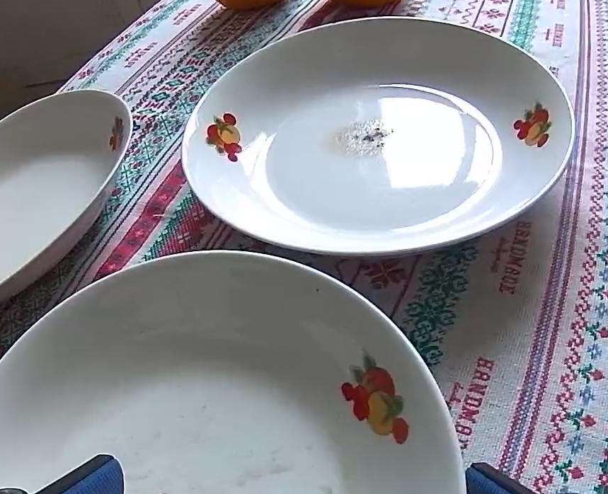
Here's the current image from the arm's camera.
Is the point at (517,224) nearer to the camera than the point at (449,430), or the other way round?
point at (449,430)

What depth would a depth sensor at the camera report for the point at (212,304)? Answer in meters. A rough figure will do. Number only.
0.19

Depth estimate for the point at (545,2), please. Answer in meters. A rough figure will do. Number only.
0.36

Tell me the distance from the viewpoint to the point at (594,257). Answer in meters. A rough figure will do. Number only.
0.20

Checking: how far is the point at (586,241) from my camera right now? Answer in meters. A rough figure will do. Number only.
0.20

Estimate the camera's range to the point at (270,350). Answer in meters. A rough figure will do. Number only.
0.18

